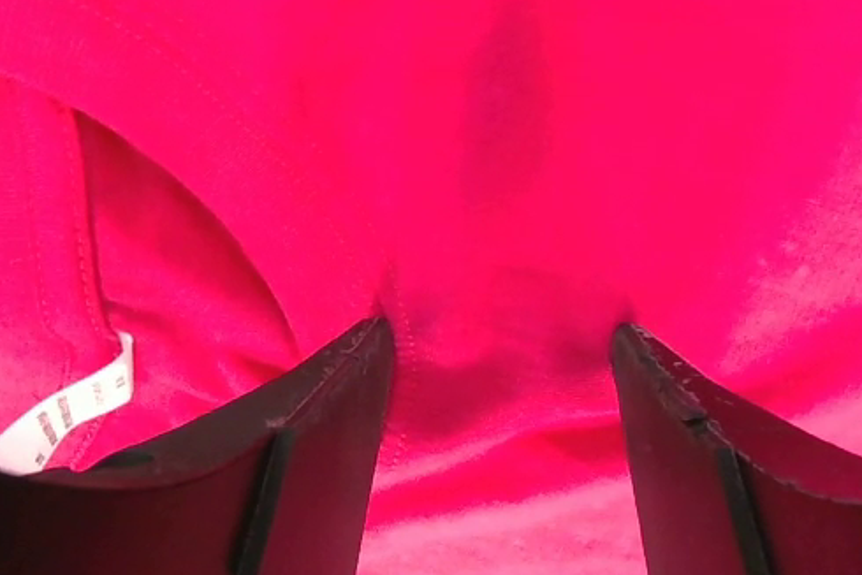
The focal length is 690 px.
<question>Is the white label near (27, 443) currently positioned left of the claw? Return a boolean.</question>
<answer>True</answer>
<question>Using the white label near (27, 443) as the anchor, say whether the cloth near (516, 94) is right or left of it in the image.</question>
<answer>right</answer>
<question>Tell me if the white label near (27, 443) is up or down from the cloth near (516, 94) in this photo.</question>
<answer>down</answer>
